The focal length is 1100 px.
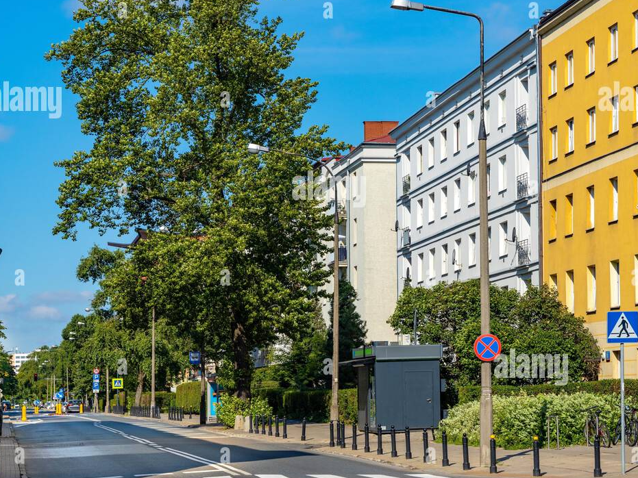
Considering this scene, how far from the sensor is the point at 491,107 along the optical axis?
2162 inches

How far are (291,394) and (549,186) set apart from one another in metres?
18.3

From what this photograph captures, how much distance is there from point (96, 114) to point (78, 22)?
4.08m

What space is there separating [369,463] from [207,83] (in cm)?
2249

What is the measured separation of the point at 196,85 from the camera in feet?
144

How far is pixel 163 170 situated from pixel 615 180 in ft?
59.4

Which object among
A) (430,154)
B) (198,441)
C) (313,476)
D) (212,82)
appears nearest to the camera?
(313,476)

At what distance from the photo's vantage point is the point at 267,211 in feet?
142

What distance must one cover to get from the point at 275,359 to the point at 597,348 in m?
27.4

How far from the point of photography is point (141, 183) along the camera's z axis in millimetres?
43817

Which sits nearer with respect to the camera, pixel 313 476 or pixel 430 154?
pixel 313 476

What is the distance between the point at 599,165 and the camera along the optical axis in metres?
44.2

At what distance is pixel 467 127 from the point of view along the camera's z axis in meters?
57.3

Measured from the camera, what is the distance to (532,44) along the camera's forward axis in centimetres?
4996

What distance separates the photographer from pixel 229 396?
49160mm

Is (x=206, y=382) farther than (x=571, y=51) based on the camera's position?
Yes

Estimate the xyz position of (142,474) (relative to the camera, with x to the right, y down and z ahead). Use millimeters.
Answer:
(-3505, 4680, 21846)

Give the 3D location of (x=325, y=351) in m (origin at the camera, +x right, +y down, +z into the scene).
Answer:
(0.37, 6.14, 59.83)

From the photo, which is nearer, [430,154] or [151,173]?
[151,173]

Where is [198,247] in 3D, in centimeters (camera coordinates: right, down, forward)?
(-461, 33, 4199)

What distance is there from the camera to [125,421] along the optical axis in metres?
69.6

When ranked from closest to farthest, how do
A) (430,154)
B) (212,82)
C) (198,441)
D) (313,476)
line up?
(313,476)
(198,441)
(212,82)
(430,154)

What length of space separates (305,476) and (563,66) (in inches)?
1225
